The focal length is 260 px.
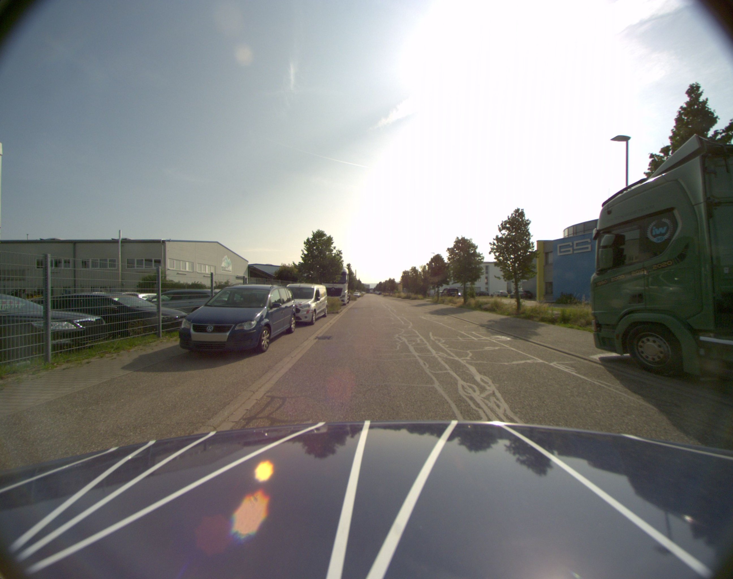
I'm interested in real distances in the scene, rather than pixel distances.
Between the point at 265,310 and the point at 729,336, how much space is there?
8276 mm

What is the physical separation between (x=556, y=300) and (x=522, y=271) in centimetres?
1801

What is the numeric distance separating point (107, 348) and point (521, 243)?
1724 centimetres

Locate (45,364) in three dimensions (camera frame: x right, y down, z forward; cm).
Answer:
(-592, 133, 472)

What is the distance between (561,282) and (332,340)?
28679mm

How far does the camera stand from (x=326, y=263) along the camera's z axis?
1716cm

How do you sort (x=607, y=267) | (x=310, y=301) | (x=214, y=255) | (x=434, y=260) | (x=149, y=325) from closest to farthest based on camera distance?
(x=607, y=267), (x=149, y=325), (x=310, y=301), (x=434, y=260), (x=214, y=255)

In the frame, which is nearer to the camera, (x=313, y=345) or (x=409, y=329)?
(x=313, y=345)

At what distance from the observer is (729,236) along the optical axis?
3.76m

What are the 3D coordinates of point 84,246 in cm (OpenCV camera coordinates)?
(-3185, -517, 2893)

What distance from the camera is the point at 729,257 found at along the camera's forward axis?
3.73 meters

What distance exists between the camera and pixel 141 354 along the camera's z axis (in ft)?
20.8

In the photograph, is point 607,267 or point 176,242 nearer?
point 607,267

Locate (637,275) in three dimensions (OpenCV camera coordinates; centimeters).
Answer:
(492, -31, 470)

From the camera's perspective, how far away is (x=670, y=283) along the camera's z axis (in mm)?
4200

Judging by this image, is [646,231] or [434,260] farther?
[434,260]

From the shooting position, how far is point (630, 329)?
4857mm

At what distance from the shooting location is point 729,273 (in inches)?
147

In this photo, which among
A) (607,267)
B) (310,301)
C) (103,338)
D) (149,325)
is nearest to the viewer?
(607,267)

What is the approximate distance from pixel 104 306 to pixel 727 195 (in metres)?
11.6

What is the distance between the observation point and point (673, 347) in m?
4.19

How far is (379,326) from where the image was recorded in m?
11.7

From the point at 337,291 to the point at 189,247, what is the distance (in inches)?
879
